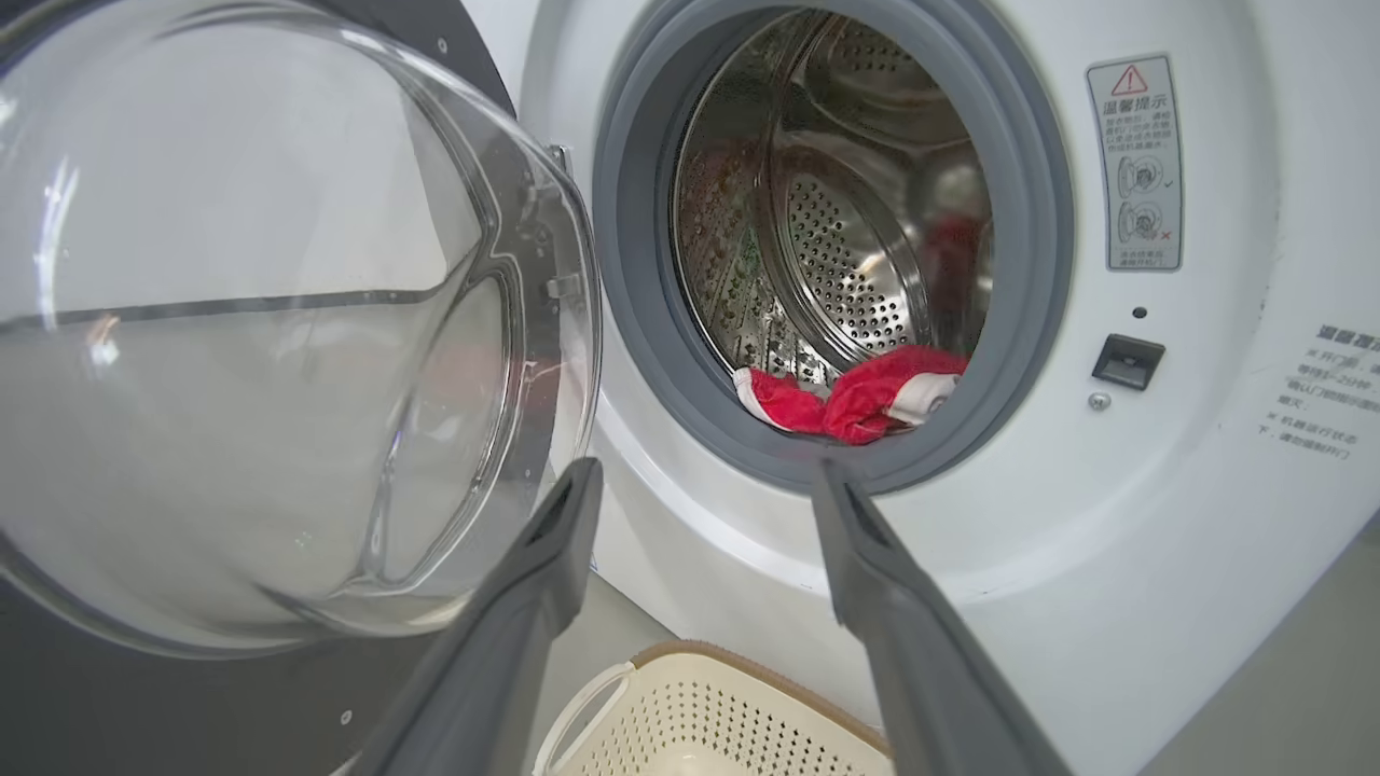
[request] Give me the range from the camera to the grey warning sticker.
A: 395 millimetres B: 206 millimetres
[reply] B: 206 millimetres
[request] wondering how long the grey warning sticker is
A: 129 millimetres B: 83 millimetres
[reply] B: 83 millimetres
